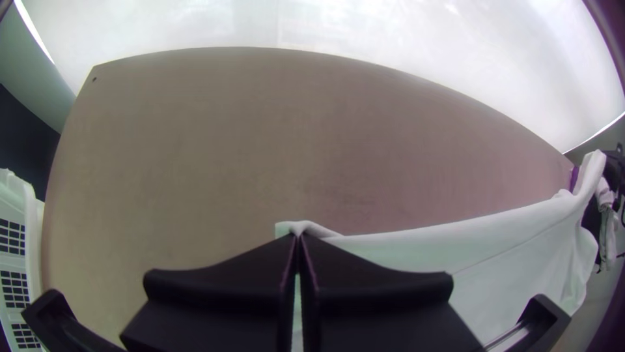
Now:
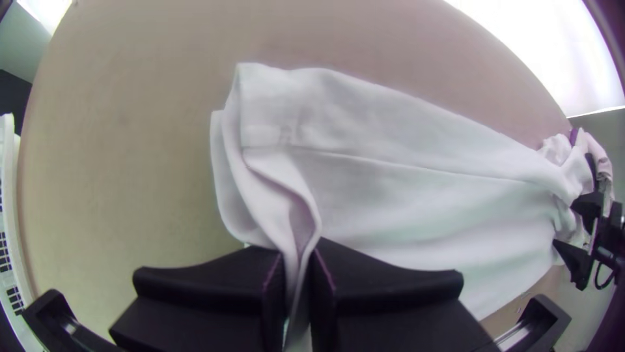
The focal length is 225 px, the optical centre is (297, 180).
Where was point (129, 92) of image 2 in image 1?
[171, 218]
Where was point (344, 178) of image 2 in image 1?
hidden
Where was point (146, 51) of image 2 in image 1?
[182, 175]
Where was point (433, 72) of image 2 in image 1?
[447, 185]
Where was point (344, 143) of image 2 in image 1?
hidden
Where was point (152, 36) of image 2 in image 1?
[186, 157]
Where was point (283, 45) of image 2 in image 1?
[318, 185]
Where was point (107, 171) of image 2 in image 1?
hidden
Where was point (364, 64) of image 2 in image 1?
[389, 196]
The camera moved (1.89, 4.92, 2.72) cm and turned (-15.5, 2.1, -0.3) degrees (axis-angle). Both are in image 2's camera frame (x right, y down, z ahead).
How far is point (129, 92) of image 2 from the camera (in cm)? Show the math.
Match in image 1: (171, 218)
Lens distortion: too large to triangulate
Estimated depth ~ 11.4 cm
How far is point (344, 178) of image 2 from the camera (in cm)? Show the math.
Match in image 1: hidden, so can't triangulate
Estimated depth ~ 13.1 cm
